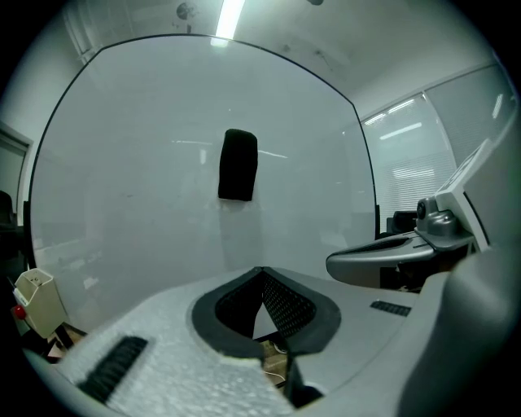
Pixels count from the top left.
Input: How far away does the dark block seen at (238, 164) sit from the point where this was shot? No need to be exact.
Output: Approx. 8 in.
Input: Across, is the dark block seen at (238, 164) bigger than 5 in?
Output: No.
